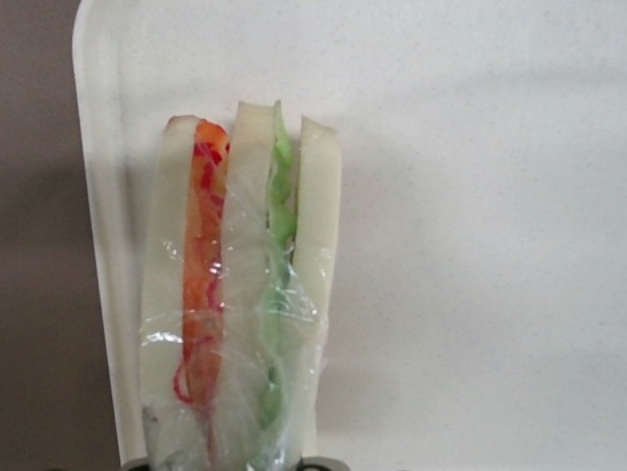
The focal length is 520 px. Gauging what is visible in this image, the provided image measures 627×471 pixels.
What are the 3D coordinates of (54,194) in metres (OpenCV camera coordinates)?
(-0.097, -0.016, 0.189)

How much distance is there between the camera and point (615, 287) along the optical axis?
19.3cm

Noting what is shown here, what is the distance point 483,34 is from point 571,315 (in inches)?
4.15

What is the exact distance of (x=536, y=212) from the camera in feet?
0.610

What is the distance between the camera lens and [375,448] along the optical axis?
0.212 metres

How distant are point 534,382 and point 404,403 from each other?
51 mm

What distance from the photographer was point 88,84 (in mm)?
173

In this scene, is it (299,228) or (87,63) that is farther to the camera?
(87,63)

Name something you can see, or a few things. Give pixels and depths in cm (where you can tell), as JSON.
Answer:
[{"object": "clear-wrapped sandwich", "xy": [240, 288]}, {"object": "cream tray", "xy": [494, 211], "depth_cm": 18.6}]

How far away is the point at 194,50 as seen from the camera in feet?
0.567

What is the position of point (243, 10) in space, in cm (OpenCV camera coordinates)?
(-2.3, -7.2, 17.0)

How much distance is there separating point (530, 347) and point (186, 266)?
13.9cm

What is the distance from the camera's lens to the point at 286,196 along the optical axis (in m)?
0.153

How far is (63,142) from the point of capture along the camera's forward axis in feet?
0.605

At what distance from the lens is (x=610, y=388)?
203 millimetres

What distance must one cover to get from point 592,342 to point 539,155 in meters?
0.075

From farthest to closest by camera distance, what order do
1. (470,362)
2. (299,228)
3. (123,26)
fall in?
(470,362) → (123,26) → (299,228)
